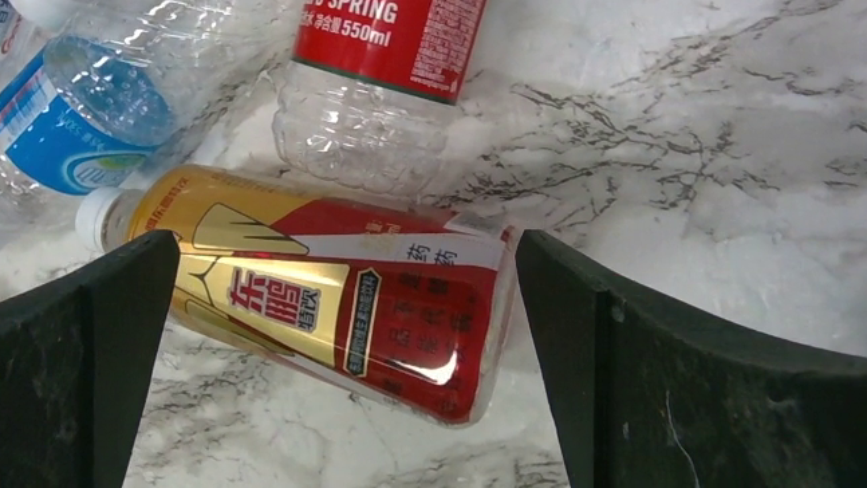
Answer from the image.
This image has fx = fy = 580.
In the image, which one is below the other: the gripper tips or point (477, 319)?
point (477, 319)
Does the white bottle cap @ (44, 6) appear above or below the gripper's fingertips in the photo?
above
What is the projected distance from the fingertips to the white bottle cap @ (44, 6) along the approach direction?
137 millimetres
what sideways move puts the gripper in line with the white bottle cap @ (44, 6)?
134 millimetres to the left
